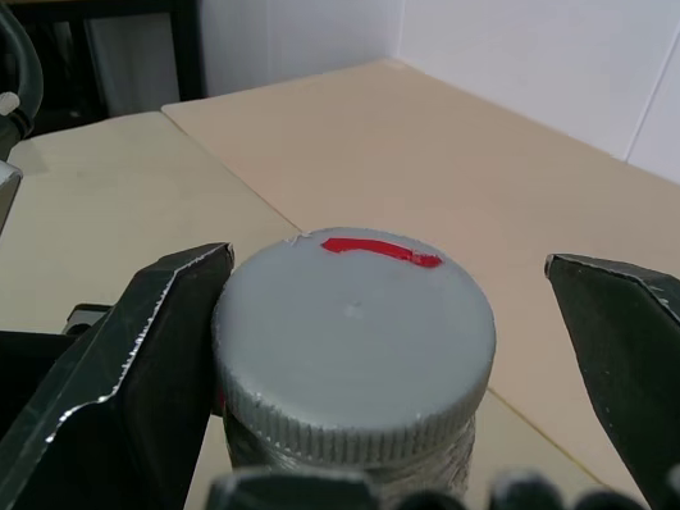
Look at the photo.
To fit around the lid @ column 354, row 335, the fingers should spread 1.7 inches.
